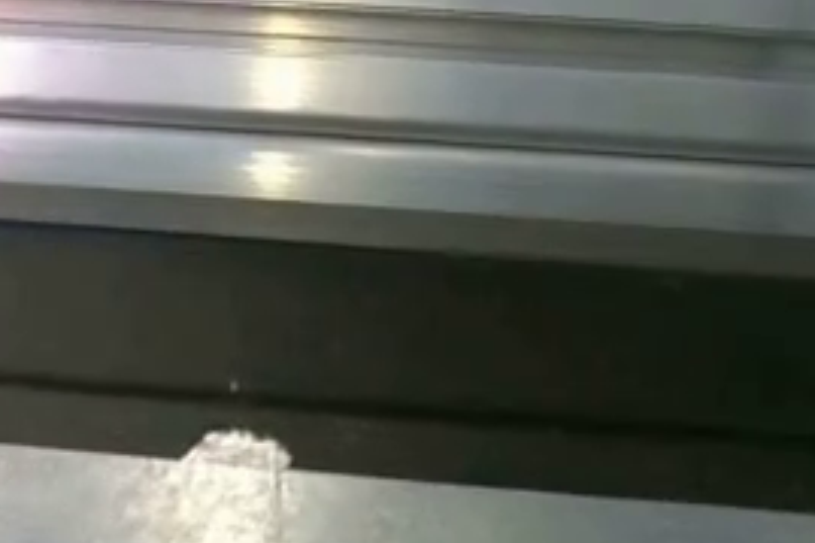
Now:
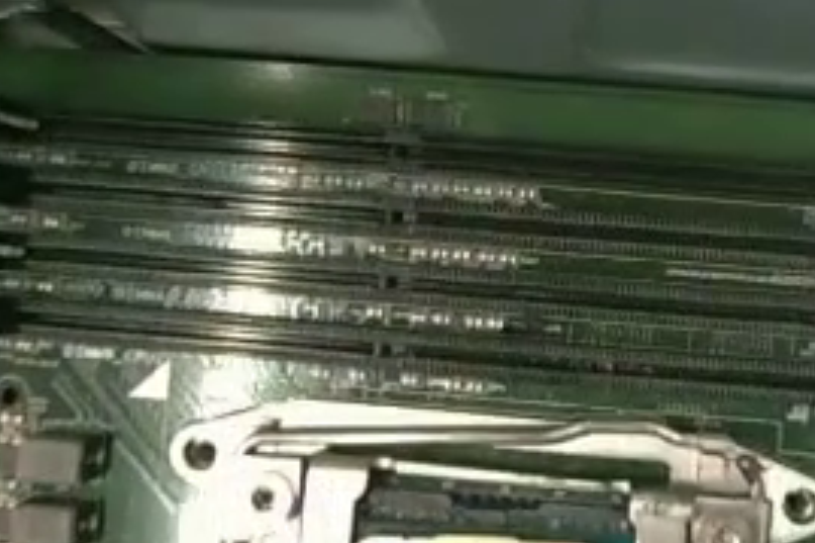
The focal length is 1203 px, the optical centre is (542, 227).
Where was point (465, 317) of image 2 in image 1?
hidden
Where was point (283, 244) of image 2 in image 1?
hidden
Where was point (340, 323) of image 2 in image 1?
hidden
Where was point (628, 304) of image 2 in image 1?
out of view
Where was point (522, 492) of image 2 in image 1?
out of view
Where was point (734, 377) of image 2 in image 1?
out of view
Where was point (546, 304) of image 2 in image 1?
out of view
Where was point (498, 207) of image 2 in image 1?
hidden
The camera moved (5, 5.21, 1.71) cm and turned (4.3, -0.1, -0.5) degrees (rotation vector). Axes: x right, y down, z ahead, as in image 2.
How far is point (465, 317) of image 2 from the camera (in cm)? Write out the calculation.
In image 1: hidden, so can't triangulate
Depth ~ 19.0 cm
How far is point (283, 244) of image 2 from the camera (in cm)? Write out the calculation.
In image 1: hidden, so can't triangulate
Depth ~ 19.2 cm
